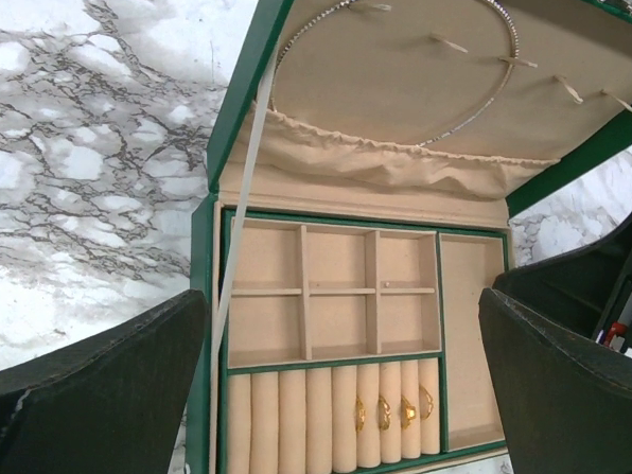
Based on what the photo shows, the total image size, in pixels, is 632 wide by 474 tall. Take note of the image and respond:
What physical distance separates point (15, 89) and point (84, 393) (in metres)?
0.263

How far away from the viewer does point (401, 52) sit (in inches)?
7.95

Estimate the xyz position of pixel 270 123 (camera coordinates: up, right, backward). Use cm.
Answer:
(5.6, -2.1, -22.9)

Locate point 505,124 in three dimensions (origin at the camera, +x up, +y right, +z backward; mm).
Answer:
(65, 110, -257)

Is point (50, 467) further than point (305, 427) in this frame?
No

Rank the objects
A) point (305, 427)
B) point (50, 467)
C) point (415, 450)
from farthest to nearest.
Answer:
point (415, 450) → point (305, 427) → point (50, 467)

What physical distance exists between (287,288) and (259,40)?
0.487 ft

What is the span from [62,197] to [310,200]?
145 millimetres

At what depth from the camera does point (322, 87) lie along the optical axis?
0.712 feet

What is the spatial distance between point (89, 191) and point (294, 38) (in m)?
0.172

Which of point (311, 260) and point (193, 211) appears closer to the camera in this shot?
point (311, 260)

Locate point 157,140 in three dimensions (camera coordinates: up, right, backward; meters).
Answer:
(0.063, -0.102, -0.311)

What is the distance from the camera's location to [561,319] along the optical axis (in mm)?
293

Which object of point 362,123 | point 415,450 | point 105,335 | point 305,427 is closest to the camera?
point 105,335

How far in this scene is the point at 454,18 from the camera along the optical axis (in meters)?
0.187

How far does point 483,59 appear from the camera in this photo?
0.686 feet

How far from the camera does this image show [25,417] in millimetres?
73

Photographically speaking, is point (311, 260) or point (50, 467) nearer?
point (50, 467)

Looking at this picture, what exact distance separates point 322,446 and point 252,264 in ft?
0.373

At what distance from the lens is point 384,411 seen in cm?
28.1

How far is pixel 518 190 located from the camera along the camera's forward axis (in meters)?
0.332

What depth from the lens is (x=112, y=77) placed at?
0.306 meters

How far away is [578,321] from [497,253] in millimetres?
79
